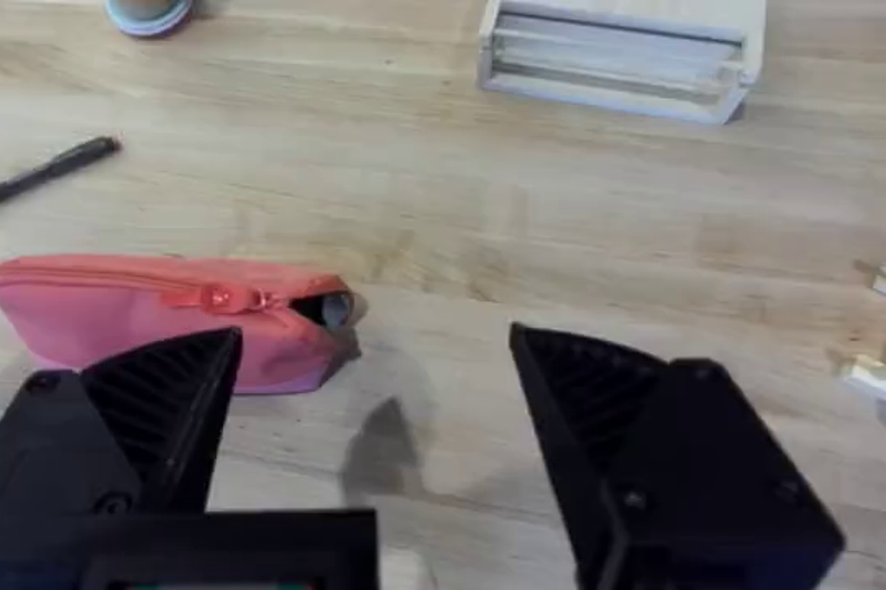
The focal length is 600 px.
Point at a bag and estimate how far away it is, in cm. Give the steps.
Position in the image: (164, 320)
Edge pixels: (1, 310), (353, 334)
Size in pixels = √((353 − 1)² + (334 − 310)²) = 353 px
Physical size ≈ 22.4 cm
Depth = focal length × physical size / size in pixels = 600 × 22.4 / 353 = 38.1 cm
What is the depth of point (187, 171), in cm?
48.1
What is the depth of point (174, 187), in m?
0.48
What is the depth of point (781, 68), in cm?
44.7
